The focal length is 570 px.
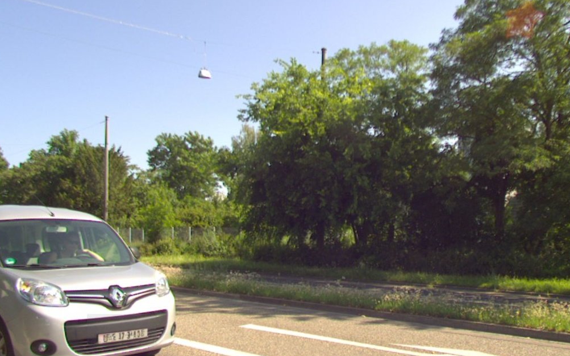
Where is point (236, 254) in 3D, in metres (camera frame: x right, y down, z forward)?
(-2.95, 4.50, 34.06)

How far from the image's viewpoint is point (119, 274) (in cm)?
586

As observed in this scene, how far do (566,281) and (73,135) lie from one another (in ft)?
172

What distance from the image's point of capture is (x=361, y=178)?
22217 millimetres

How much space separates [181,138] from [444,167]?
43.4 meters

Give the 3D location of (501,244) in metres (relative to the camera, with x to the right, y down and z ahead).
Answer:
(9.29, 2.78, 23.88)

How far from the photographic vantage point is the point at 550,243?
76.1ft

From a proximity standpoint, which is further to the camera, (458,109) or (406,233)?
(406,233)

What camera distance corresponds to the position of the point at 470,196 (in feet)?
78.5

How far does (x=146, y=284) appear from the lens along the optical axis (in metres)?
6.22

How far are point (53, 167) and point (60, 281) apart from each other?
54575 mm

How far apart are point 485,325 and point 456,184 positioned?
57.1 ft

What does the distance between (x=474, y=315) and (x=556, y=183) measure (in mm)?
16333

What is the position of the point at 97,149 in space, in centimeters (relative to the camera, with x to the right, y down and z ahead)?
(-1679, -238, 5183)

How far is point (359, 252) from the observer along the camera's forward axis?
24192 mm

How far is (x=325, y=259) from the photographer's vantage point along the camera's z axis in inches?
1004

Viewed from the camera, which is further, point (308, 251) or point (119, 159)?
point (119, 159)

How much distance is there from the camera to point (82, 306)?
5.29m

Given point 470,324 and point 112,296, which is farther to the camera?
point 470,324

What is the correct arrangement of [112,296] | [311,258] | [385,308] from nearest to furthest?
[112,296], [385,308], [311,258]

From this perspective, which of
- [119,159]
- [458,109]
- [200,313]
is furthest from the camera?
[119,159]

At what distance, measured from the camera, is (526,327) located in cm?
774

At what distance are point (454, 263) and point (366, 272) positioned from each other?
3662 mm
